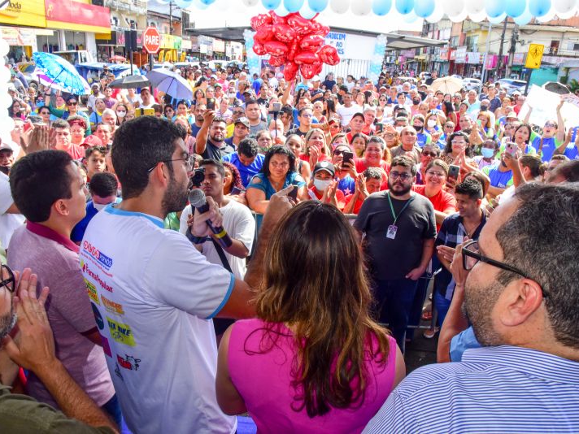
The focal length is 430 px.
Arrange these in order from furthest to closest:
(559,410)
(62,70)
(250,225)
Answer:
(62,70) > (250,225) > (559,410)

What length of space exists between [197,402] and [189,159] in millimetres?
987

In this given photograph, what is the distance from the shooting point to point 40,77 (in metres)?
11.7

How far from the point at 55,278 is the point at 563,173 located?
3147 millimetres

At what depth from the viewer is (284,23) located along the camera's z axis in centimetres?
893

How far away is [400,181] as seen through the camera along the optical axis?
3604 mm

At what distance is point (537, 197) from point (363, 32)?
22.2 meters

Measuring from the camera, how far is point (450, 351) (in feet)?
5.47

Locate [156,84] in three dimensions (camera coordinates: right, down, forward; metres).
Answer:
(-3.22, -3.20, 10.40)

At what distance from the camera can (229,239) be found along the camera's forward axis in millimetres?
2468

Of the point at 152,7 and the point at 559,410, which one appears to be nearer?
the point at 559,410

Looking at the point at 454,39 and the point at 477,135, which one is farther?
the point at 454,39

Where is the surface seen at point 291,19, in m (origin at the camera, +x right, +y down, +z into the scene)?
(0.04, -4.08, 8.88)

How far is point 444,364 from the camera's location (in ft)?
3.42

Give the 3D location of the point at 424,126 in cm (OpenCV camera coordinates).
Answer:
(263, -176, 840)

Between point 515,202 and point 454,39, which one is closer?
point 515,202

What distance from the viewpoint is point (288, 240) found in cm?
140

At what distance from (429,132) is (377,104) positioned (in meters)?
5.22

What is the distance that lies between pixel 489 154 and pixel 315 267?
5.52 m

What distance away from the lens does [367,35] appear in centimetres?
2108

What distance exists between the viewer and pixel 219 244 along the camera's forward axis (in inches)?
99.5

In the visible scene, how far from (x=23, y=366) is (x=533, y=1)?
338 inches

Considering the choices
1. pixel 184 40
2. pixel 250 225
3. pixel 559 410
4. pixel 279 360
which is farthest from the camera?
pixel 184 40
